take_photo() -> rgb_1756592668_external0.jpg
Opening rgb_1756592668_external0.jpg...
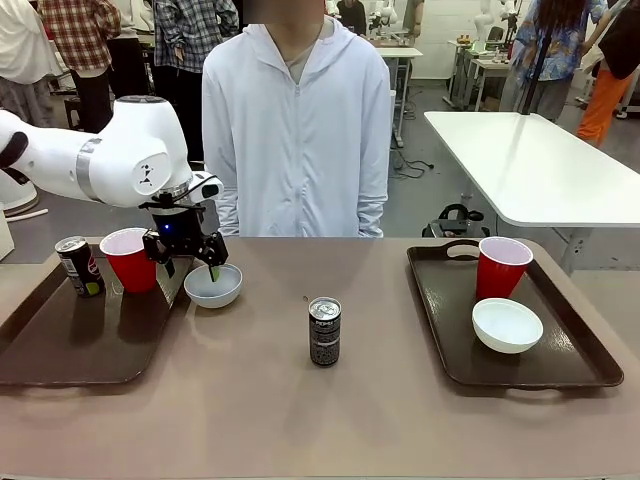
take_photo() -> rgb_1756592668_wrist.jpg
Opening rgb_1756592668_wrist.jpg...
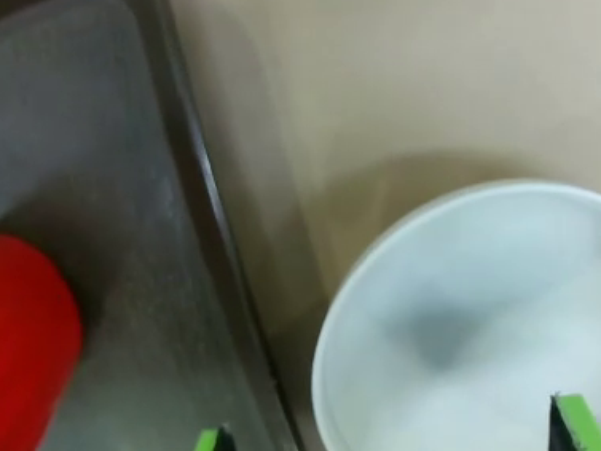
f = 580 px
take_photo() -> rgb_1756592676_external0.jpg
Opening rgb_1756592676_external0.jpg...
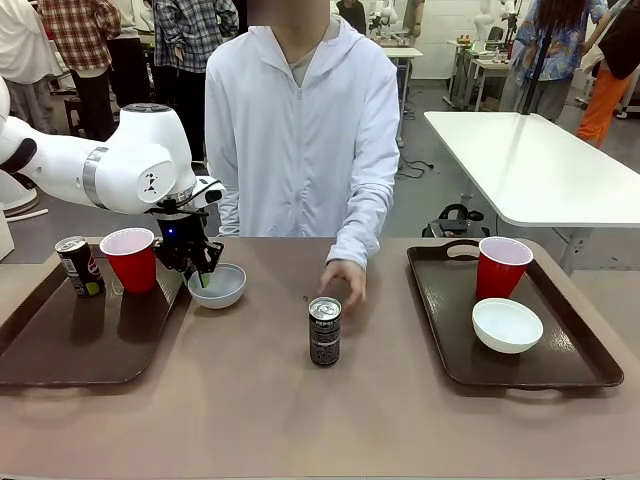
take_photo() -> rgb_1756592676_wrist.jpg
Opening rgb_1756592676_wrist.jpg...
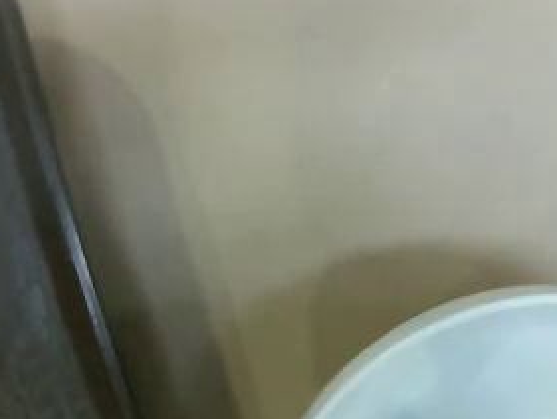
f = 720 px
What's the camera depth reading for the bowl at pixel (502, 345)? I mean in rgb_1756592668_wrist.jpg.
18.1 centimeters

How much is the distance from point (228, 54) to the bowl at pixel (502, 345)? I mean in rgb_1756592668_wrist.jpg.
12.8 centimeters

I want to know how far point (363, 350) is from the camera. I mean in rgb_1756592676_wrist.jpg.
15.6 centimeters

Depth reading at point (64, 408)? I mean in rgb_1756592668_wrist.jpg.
20.4 centimeters

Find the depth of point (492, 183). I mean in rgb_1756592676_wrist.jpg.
17.2 centimeters

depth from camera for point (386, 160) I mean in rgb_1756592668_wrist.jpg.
17.5 centimeters

